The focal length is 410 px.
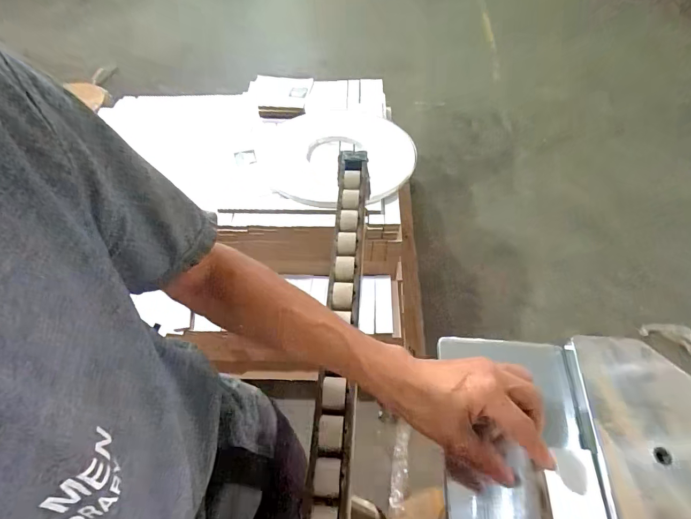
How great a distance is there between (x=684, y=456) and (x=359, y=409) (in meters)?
1.07

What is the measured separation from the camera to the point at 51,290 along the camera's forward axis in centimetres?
20.2

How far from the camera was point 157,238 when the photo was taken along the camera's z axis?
30.7cm

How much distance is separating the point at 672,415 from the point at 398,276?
86.4cm

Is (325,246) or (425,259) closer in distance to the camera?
(325,246)

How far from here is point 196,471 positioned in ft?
1.02

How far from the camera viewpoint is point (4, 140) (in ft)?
0.63

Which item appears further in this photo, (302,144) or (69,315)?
(302,144)

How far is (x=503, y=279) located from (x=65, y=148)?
1616 millimetres

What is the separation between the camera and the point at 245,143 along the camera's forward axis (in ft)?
4.29

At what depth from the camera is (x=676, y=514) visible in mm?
342

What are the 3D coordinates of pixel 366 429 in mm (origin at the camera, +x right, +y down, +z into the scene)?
(70, 551, 1313)

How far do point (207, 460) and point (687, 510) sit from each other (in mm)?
405

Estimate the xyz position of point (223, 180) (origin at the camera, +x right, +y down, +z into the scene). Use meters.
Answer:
(-0.351, -0.228, 1.194)

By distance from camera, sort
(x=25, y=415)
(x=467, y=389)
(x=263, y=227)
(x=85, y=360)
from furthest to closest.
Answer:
1. (x=263, y=227)
2. (x=467, y=389)
3. (x=85, y=360)
4. (x=25, y=415)

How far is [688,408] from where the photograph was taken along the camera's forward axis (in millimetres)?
386

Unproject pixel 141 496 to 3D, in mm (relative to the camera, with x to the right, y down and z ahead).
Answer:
(-125, 145, 247)

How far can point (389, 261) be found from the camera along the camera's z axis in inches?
47.14

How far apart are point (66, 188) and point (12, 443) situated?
0.13 meters

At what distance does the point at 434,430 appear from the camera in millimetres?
344

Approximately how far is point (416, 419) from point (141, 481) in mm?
209

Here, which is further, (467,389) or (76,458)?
(467,389)

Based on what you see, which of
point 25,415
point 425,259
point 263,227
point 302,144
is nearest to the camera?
point 25,415
